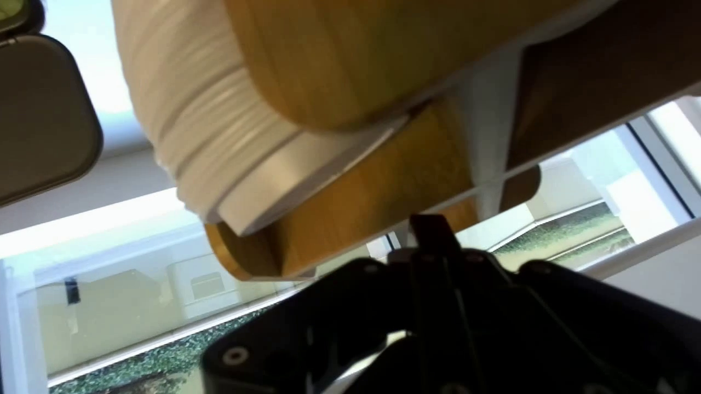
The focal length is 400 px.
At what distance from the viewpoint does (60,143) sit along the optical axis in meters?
0.286

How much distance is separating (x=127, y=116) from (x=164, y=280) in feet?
3.023

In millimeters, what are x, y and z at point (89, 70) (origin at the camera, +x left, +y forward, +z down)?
(404, 616, -197)

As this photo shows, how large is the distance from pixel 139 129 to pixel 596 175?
60.25 inches

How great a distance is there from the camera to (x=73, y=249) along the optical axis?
0.947 meters

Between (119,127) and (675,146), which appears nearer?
(119,127)

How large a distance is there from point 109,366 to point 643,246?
135.34 inches

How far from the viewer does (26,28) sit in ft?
0.947

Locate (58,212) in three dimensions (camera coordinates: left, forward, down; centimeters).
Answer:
(53.5, 72.9, 2.5)

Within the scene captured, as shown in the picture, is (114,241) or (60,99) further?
(114,241)

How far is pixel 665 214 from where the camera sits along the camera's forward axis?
1256mm

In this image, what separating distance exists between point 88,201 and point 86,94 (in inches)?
21.58

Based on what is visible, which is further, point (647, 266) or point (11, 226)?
point (647, 266)

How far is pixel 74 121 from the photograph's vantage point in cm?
28.8

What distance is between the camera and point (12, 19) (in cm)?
28.8

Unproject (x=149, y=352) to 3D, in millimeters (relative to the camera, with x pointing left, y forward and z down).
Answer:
(1578, 3106, 1186)

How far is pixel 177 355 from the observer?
3143 millimetres

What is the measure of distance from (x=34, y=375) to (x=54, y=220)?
452 millimetres

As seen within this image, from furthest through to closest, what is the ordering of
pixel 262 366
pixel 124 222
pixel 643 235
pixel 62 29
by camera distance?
1. pixel 643 235
2. pixel 124 222
3. pixel 62 29
4. pixel 262 366

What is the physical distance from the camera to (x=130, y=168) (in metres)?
0.787

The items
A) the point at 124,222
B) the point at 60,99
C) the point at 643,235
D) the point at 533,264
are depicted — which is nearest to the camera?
the point at 533,264

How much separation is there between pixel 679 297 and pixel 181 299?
158.3 centimetres

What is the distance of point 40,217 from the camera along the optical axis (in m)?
0.720
